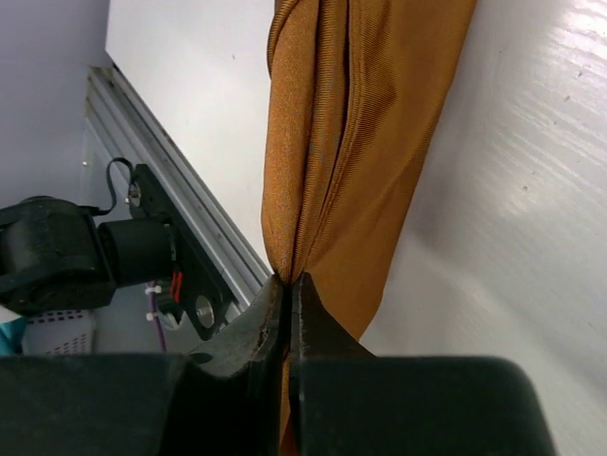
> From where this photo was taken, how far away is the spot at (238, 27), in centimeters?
27.8
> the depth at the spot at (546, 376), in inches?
6.2
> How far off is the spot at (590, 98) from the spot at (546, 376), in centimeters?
10.8
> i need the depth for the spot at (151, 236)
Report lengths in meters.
0.354
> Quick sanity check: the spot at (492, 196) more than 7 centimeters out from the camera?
yes
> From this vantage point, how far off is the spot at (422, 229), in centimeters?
19.3
